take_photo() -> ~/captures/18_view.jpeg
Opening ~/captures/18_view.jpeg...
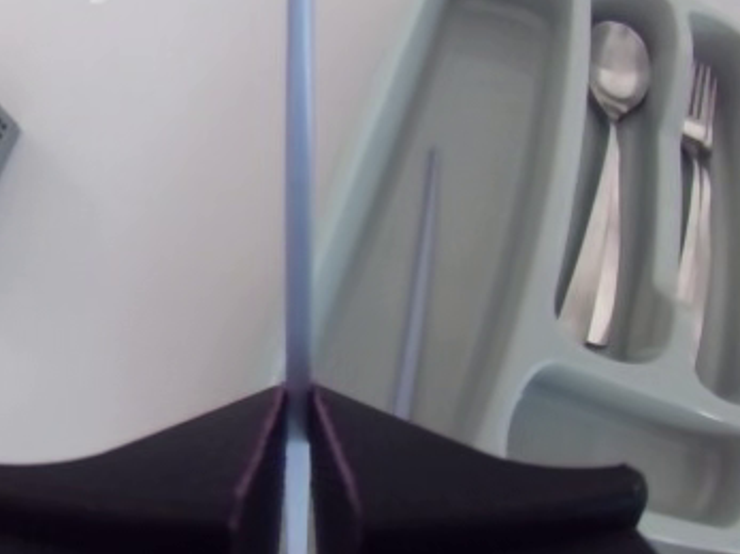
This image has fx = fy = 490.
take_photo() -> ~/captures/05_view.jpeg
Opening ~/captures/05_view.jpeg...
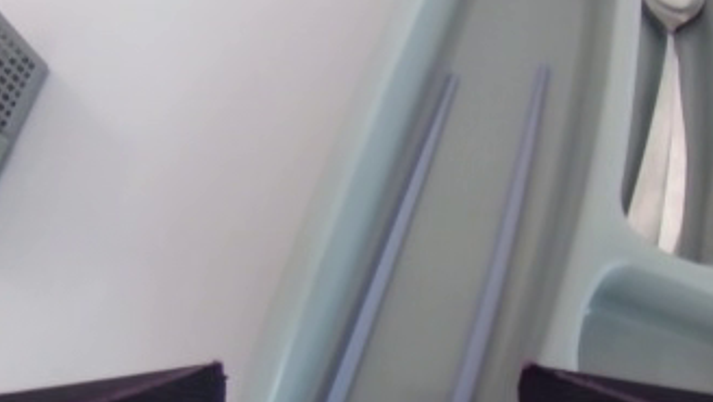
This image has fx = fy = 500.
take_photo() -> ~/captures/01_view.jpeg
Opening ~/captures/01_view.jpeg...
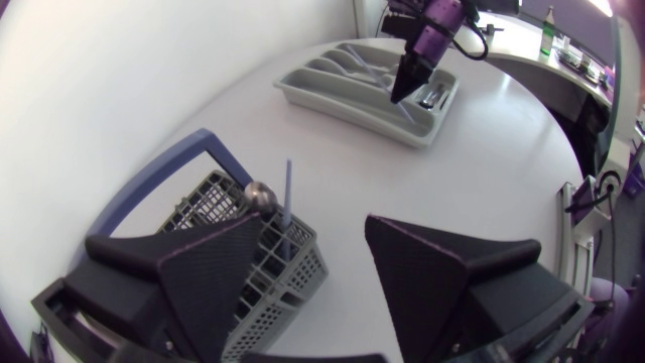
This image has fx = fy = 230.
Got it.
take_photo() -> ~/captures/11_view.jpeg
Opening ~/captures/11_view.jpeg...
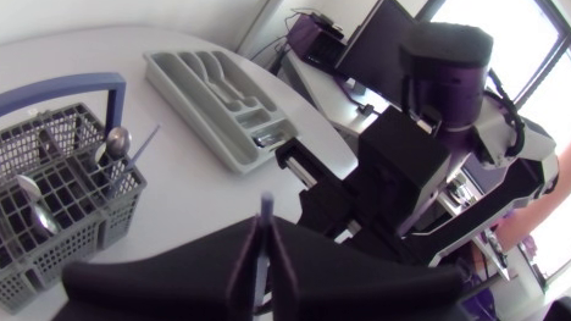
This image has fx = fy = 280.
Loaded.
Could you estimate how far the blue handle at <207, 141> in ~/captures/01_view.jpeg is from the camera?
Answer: 14.0 cm from the camera.
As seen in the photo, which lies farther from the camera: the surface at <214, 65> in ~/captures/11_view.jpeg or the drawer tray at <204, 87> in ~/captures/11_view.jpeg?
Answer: The surface at <214, 65> in ~/captures/11_view.jpeg is deeper.
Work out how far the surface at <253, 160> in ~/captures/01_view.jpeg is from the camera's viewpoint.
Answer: It's about 41.8 cm away.
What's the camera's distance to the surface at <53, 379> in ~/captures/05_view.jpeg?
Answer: About 19.3 cm from the camera.
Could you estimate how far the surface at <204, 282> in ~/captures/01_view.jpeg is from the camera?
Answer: Somewhere near 5.6 cm.
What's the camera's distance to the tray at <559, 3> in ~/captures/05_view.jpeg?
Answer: Looks like 23.5 cm.
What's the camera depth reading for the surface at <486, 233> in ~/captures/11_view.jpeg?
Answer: Around 144.0 cm.
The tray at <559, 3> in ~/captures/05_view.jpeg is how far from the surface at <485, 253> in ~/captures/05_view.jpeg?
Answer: About 14.8 cm.
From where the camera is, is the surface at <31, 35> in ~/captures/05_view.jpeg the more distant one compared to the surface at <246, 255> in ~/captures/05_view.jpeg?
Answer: yep
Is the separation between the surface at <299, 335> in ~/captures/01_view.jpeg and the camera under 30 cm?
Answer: yep
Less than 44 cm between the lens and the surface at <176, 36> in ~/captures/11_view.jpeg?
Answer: nope
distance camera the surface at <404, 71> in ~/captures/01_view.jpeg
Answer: I'd estimate 27.5 cm.
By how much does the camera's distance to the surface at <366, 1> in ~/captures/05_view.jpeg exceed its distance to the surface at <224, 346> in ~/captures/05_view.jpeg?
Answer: by 6.8 cm
